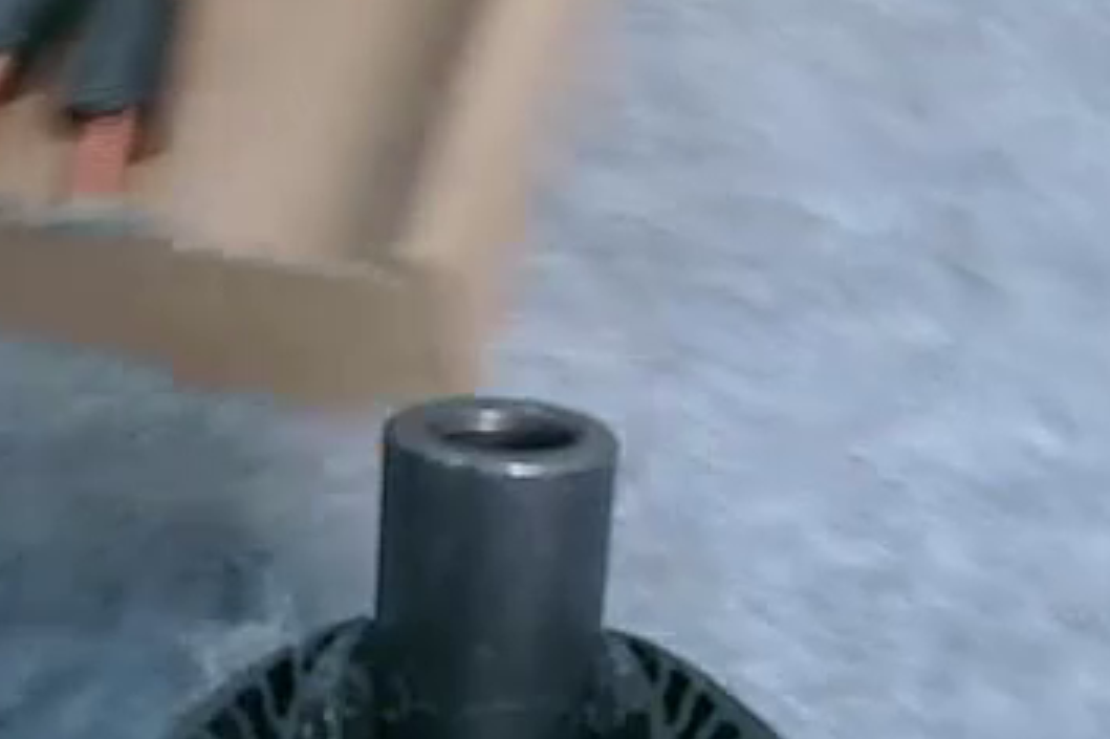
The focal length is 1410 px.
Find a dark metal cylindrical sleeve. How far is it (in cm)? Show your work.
Position in the image: (501, 488)
Edges: (370, 633), (602, 647)
Size in the image = sqrt((602 - 370)**2 + (647 - 633)**2) = 232 px
Actual size ~ 1.9 cm
Distance from the camera = focal length * actual size / size in the image = 1410 * 1.9 / 232 = 11.5 cm
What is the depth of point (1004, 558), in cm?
21.3
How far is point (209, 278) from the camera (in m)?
0.192
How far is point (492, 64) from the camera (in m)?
0.194
